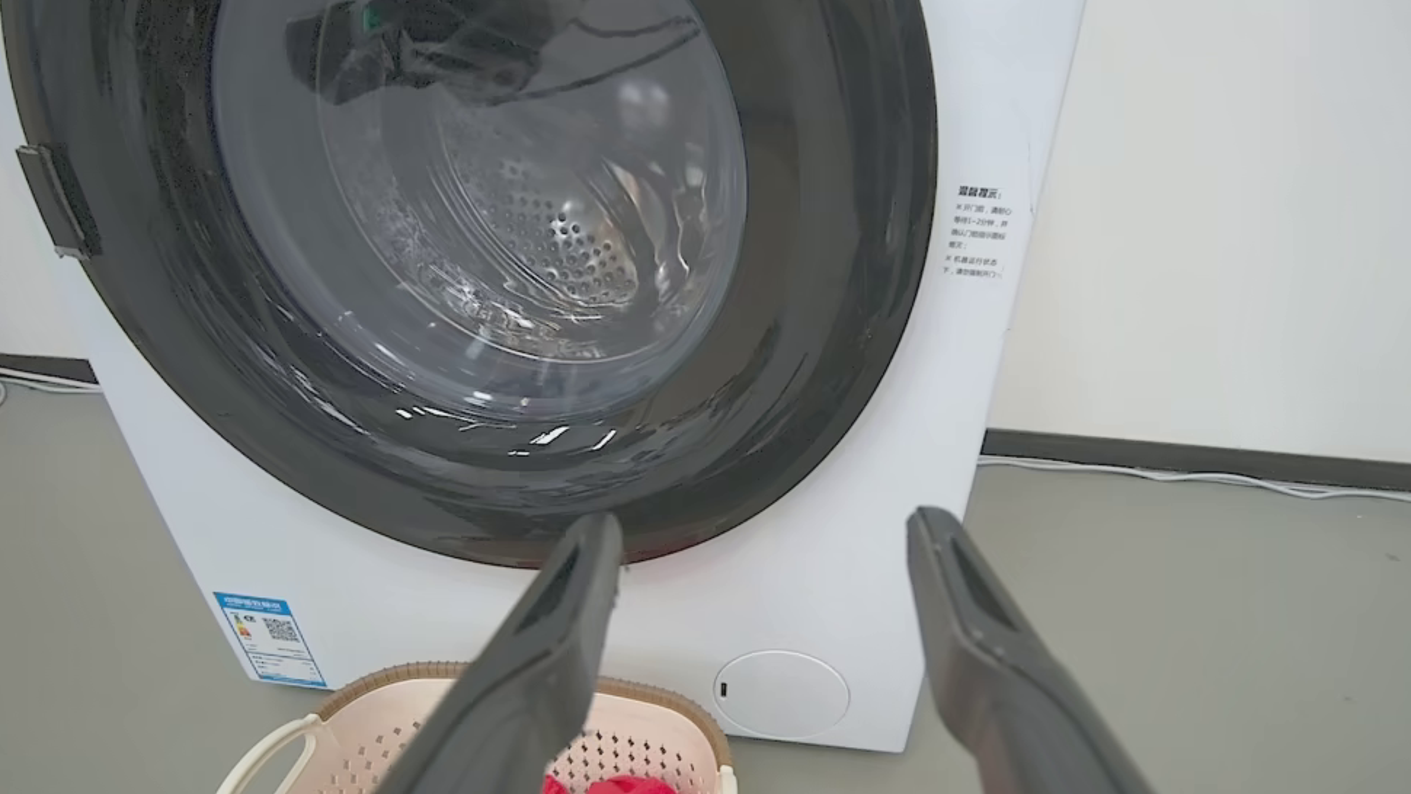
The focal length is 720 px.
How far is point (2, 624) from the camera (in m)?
0.75
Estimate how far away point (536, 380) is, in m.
0.48
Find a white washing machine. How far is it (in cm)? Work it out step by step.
Position in the image: (536, 172)
Edge pixels: (50, 233), (1007, 320)
Span in pixels = √((1007 - 50)² + (320 - 233)²) = 961 px
Real span ≈ 57.5 cm
Distance = focal length · real span / span in pixels = 720 · 57.5 / 961 = 43.1 cm
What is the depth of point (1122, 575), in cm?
88.4
